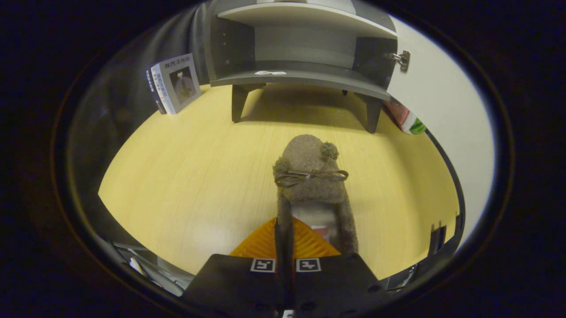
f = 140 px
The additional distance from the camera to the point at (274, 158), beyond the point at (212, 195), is 2.0 in.
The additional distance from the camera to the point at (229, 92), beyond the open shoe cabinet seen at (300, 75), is 8.7 in.
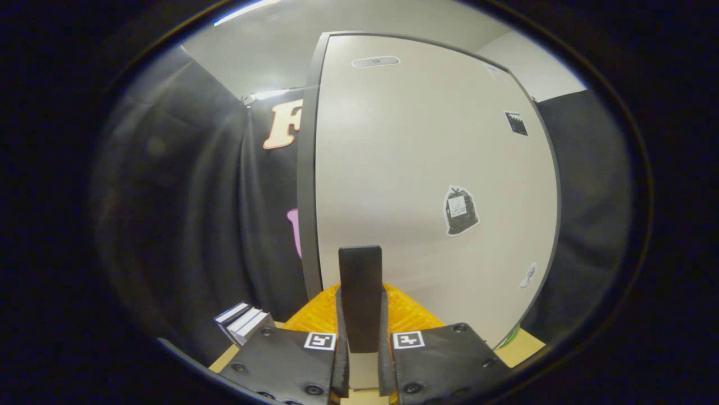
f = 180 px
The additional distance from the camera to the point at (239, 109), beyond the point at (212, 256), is 7.4 in.
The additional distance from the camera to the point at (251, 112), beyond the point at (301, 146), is 26.1 in.
